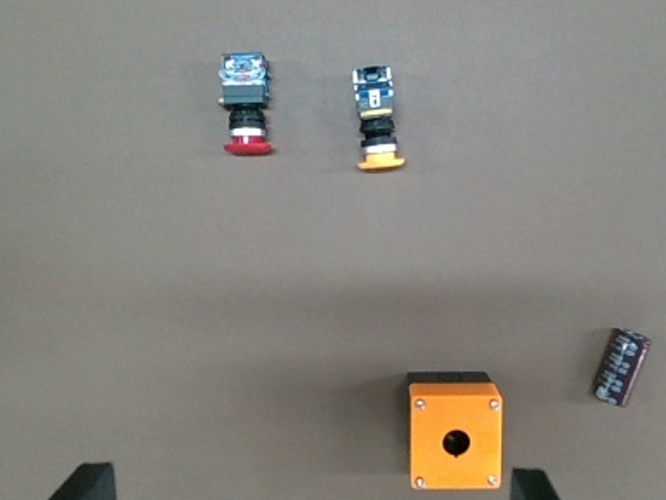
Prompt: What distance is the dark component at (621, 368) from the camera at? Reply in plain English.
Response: Its depth is about 21.8 in.

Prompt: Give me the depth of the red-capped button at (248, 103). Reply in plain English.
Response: The red-capped button at (248, 103) sits about 21.2 in away.

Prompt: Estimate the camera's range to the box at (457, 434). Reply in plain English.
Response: The camera is 21.5 in from the box at (457, 434).

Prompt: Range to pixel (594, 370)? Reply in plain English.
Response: Close to 22.9 in.

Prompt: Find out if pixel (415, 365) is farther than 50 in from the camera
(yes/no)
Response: No.

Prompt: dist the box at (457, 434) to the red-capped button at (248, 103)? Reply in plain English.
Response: Best guess: 12.5 in.

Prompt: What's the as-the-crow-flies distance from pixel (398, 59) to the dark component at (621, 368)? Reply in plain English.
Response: I get 12.6 in.

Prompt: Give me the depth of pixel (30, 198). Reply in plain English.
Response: It's roughly 23.1 in from the lens.

